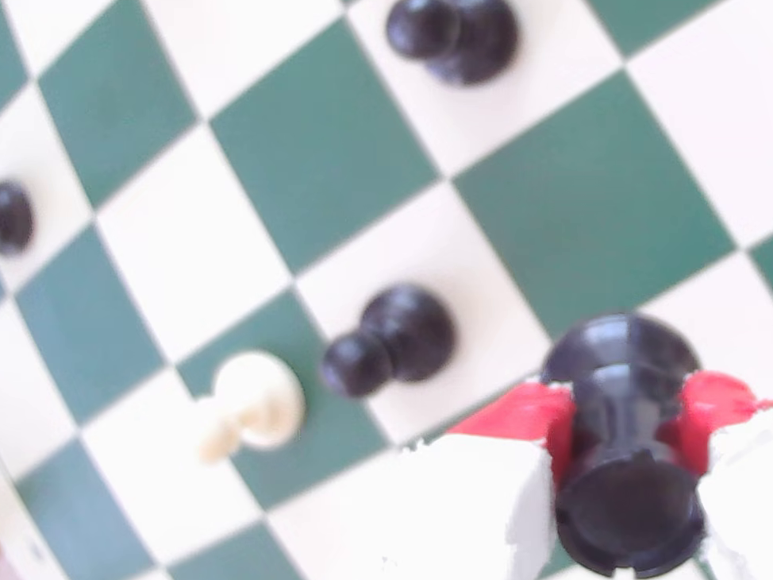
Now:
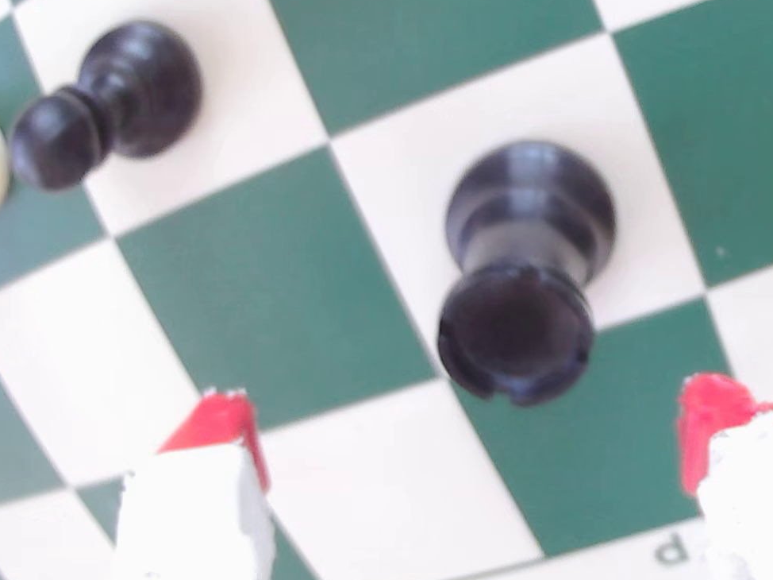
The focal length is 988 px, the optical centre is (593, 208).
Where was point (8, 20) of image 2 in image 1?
[290, 289]
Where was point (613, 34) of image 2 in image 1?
[746, 250]
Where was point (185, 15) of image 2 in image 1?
[437, 277]
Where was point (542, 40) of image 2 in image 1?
[697, 264]
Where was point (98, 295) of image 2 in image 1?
[385, 493]
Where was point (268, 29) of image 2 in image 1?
[501, 281]
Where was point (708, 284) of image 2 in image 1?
out of view
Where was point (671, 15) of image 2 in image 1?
out of view
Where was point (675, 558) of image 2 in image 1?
out of view
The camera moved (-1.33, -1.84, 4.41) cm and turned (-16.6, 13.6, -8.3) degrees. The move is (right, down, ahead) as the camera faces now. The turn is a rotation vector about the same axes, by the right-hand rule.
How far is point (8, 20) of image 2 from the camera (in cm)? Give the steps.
Match in image 1: (290, 289)
Lens distortion: too large to triangulate
Estimated depth ~ 11.1 cm
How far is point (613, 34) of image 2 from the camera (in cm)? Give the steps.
Match in image 1: (746, 250)
Lens distortion: small
Without the rotation = (746, 250) rotated by (16.6, -13.6, 8.3) degrees = (524, -36)
Disparity in x = 524 - 613 = -89 px
Pixels from centre = 524 - 593 = -69 px
Depth = (focal length * move right - pixels from centre * move ahead) / disparity = (988 * (-1.33) - (-69) * 4.41) / (-89) = (-1314.04 - (-304.29)) / (-89) = -1009.75 / (-89) = 11.3 cm
